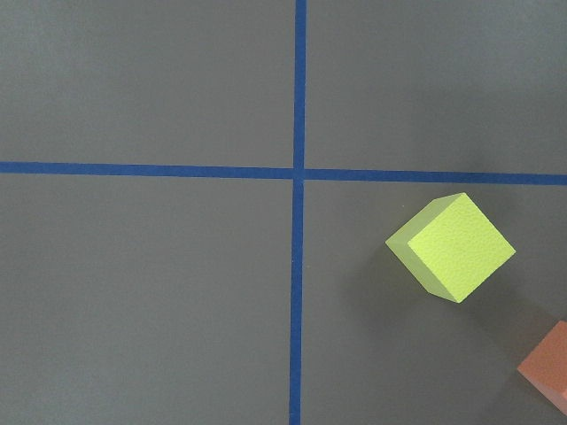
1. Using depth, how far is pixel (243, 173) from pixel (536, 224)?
27.4 cm.
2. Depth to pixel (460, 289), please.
31.1 cm.
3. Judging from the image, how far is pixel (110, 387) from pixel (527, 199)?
41.3 cm.
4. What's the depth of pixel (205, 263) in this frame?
36.8 cm.
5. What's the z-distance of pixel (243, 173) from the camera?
37.1 cm.
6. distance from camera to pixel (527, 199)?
37.9 cm.
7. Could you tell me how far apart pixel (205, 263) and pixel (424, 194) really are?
20.9 cm.
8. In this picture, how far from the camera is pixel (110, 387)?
36.2 cm.
